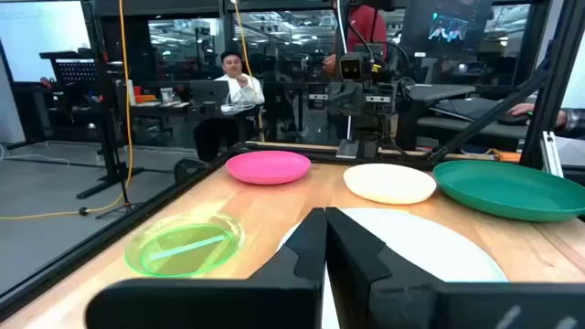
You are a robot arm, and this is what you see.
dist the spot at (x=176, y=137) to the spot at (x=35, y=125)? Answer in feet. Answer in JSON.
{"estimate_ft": 5.1}
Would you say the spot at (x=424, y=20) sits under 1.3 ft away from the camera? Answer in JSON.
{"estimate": false}
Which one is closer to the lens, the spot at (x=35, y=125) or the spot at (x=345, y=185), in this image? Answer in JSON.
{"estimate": "spot at (x=345, y=185)"}
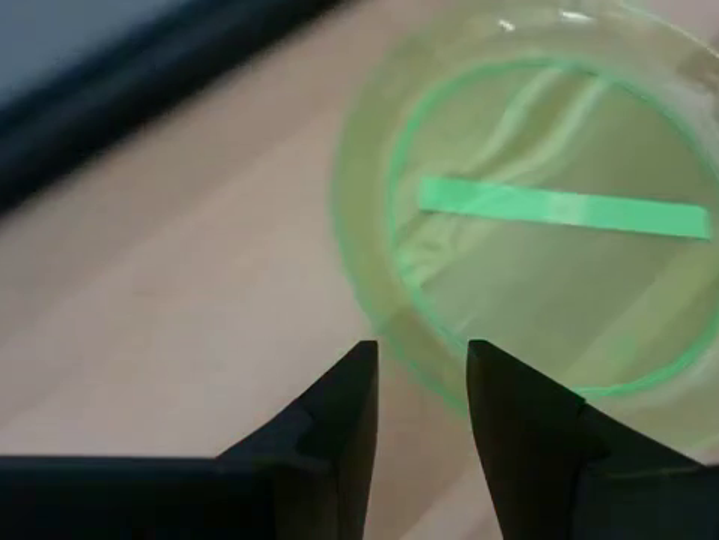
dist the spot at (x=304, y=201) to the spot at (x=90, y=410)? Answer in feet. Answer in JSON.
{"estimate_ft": 0.3}
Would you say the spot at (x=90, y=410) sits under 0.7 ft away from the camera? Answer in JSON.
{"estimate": true}
